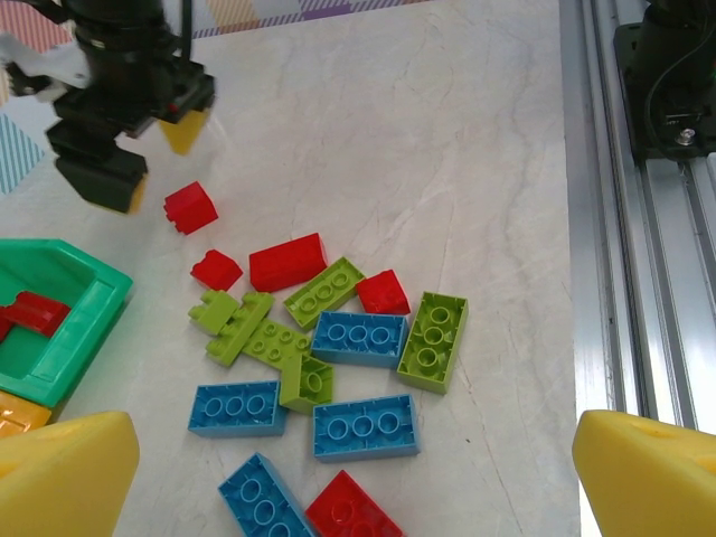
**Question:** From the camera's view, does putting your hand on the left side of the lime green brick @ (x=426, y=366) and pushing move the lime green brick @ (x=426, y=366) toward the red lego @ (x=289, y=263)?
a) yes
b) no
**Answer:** b

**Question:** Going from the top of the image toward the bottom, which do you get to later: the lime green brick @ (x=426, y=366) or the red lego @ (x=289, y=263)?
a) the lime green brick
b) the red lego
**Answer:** a

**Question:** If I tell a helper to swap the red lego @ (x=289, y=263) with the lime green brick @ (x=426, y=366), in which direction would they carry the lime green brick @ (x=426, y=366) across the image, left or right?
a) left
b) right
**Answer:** a

